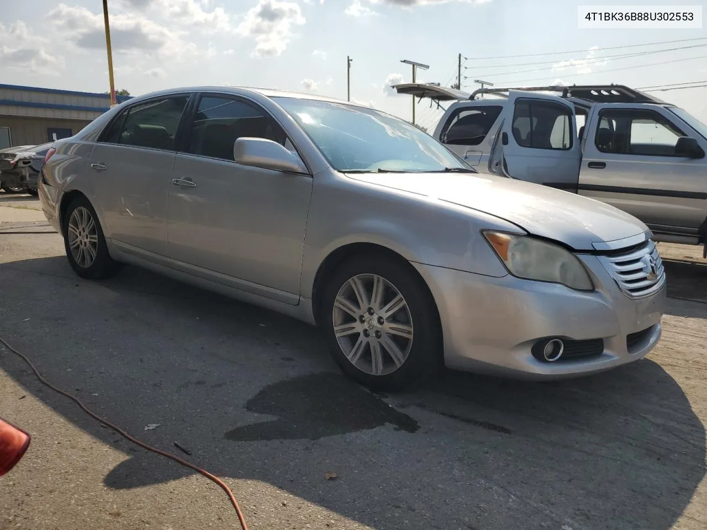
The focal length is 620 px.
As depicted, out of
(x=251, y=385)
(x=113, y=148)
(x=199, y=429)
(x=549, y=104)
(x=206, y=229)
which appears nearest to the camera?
(x=199, y=429)

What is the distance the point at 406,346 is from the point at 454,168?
1.57m

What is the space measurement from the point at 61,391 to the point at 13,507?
1.02m

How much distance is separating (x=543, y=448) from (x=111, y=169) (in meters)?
3.80

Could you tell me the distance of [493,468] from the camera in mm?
2621

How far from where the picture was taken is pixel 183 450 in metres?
2.67

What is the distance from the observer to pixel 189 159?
14.0ft

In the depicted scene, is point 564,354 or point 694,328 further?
point 694,328

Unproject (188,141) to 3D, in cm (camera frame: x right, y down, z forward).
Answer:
(-116, -87, 437)

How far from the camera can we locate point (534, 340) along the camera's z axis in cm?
287

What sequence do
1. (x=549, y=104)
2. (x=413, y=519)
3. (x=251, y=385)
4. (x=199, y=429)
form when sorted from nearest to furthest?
(x=413, y=519) < (x=199, y=429) < (x=251, y=385) < (x=549, y=104)

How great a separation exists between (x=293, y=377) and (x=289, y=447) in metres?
0.81

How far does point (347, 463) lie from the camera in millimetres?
2619

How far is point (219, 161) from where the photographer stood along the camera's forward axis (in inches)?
161

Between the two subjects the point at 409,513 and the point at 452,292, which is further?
the point at 452,292

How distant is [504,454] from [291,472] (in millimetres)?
946

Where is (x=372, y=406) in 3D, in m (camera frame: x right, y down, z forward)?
(0.09, 0.72, 3.16)

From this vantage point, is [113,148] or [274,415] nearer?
[274,415]

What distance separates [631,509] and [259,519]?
1.41m

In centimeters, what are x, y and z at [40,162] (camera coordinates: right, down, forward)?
(-769, -253, 1528)

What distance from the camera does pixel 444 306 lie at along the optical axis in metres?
3.00

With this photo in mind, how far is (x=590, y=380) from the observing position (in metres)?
3.64

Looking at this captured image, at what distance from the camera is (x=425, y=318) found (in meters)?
3.06
